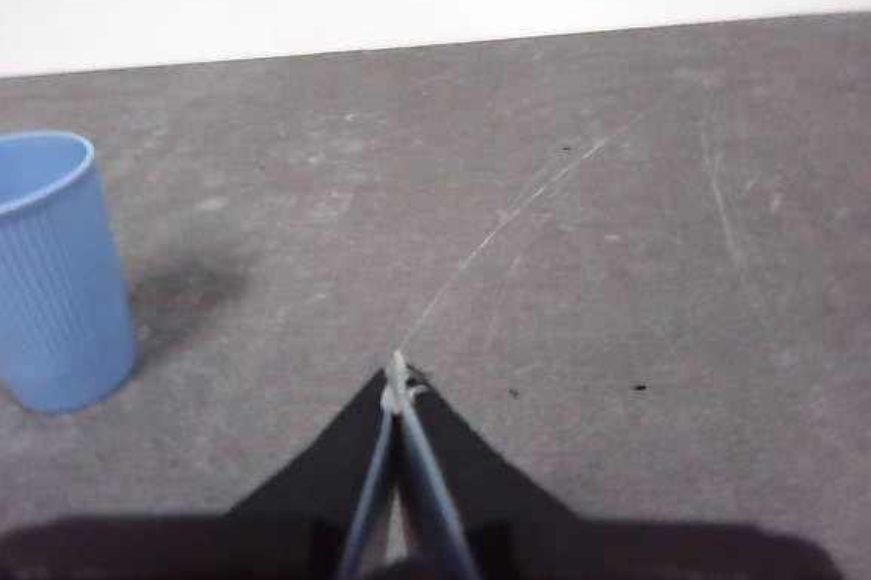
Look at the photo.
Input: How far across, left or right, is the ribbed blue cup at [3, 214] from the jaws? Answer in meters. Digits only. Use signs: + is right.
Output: -0.143
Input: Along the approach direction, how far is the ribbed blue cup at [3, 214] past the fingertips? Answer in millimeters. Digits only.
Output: 133
